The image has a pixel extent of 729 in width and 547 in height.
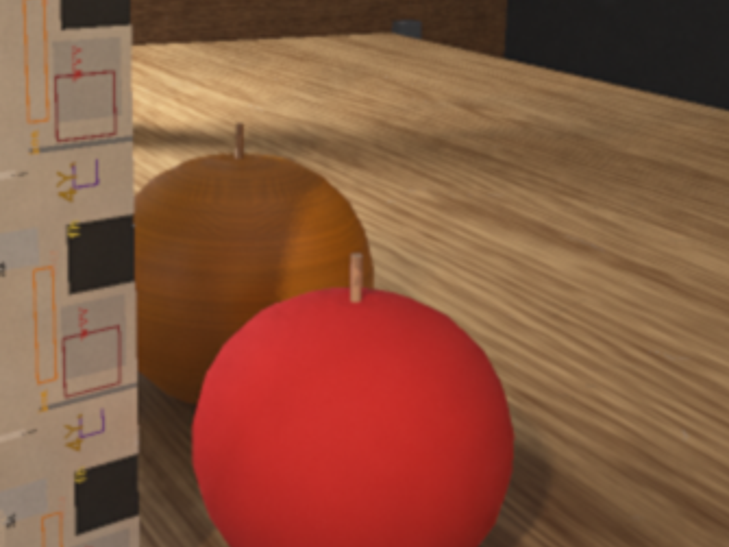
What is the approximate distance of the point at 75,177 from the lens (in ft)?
0.790

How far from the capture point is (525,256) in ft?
1.788

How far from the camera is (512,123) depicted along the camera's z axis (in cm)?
82.9

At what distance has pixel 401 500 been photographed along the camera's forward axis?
0.257 meters

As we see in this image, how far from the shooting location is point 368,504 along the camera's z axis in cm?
25.6

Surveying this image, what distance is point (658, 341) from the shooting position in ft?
1.483

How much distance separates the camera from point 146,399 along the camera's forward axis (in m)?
0.389
